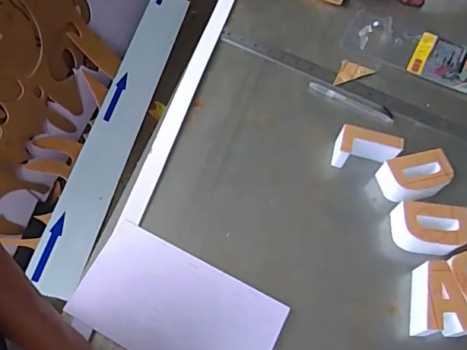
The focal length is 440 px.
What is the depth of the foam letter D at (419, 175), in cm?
61.6
